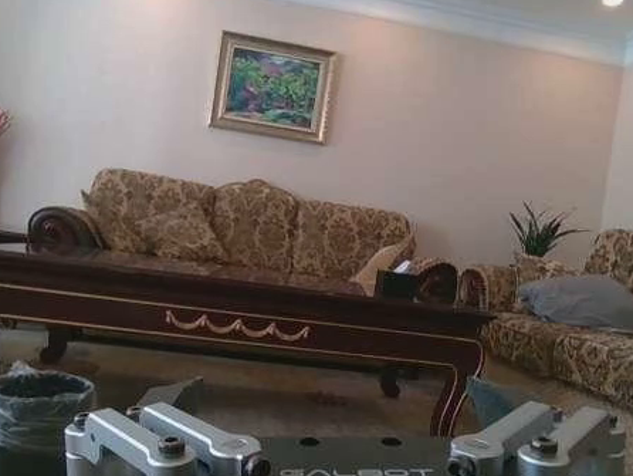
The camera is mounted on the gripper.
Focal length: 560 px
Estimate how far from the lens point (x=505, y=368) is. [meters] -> 2.45 m, roughly.
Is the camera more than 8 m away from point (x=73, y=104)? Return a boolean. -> false
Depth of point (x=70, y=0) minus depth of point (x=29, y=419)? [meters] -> 2.54 m more distance.
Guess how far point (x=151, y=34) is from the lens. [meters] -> It's 3.72 m away.
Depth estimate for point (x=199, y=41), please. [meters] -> It's about 3.77 m away.
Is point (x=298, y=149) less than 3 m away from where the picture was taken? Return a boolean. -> false
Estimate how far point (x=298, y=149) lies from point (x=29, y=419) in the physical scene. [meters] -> The distance is about 2.98 m.
